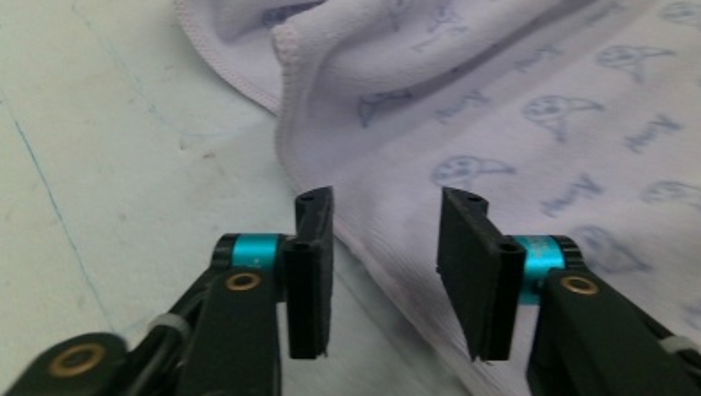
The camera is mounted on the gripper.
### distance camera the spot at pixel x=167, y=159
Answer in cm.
16.4 cm.

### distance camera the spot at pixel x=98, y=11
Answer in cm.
22.4 cm.

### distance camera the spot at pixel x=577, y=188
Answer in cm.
14.1 cm.

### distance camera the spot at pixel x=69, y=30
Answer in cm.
21.6 cm.

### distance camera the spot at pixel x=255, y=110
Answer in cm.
17.6 cm.

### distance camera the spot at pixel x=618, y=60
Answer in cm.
18.4 cm.

